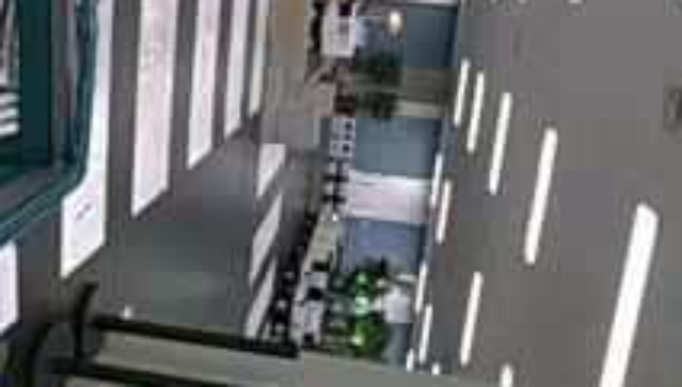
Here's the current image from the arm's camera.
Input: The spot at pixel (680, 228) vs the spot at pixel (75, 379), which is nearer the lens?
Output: the spot at pixel (75, 379)
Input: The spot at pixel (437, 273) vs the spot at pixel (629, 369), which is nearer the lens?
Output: the spot at pixel (629, 369)
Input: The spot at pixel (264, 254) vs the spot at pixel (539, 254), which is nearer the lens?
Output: the spot at pixel (539, 254)
